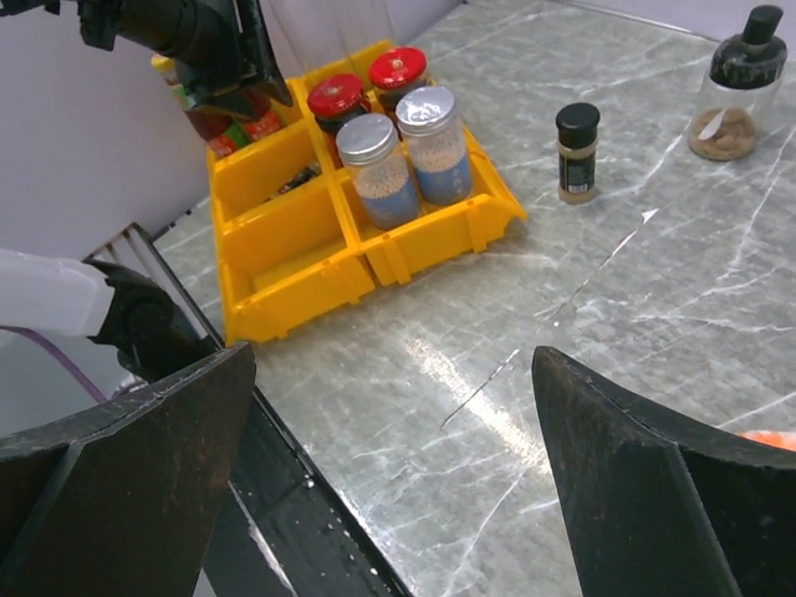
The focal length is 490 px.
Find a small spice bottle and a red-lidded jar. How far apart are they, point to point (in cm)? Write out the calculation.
Small spice bottle: at (578, 118), depth ≈ 46.3 cm
Red-lidded jar: at (336, 100), depth ≈ 52.9 cm
Difference in the image plane ≈ 24.5 cm
Depth difference = 52.9 - 46.3 = 6.6 cm
Total distance = √(difference in the image plane² + depth difference²) = √(24.5² + 6.6²) = 25.4 cm
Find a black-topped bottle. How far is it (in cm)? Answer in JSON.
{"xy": [741, 81], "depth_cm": 45.0}
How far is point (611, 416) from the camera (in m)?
0.090
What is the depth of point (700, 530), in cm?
6.1
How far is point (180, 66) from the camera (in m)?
0.461
